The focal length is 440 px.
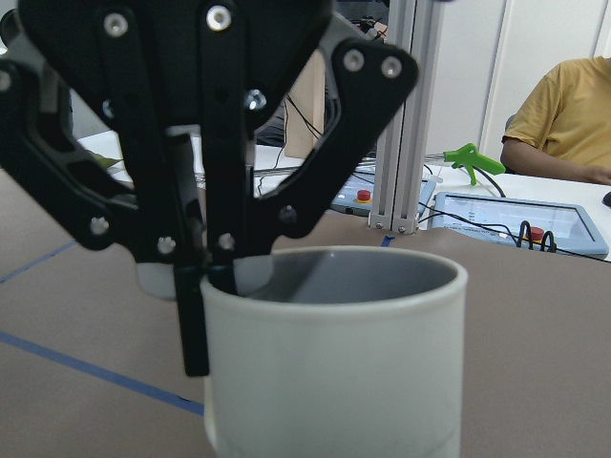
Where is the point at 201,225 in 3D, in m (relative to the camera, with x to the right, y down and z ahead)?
(-0.034, -0.001, 0.142)

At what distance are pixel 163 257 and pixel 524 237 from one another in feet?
2.277

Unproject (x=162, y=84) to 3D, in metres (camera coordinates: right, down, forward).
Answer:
(-0.038, -0.038, 0.117)

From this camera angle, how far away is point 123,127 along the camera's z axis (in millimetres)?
118

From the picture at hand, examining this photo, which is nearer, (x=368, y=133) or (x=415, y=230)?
(x=368, y=133)

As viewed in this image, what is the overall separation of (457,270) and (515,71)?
2.406m

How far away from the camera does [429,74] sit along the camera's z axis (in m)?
0.539

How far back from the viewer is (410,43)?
0.532 metres

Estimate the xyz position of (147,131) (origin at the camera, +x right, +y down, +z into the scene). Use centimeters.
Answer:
(-4.3, -2.6, 11.9)

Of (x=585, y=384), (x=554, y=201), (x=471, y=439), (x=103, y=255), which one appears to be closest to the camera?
(x=471, y=439)

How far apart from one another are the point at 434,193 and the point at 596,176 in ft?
1.649

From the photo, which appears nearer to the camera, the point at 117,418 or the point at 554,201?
the point at 117,418

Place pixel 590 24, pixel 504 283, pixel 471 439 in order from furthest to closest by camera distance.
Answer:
1. pixel 590 24
2. pixel 504 283
3. pixel 471 439

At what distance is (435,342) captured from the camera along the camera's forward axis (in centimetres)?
10.9

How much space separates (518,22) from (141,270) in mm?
2436

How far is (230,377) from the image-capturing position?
0.427 feet

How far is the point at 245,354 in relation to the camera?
123 mm

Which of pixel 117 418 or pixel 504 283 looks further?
pixel 504 283

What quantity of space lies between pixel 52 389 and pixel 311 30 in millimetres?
377

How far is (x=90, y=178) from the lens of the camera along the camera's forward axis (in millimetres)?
139

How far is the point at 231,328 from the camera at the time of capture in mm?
125

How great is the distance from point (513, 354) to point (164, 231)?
38.6 centimetres

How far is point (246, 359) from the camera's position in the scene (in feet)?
0.406
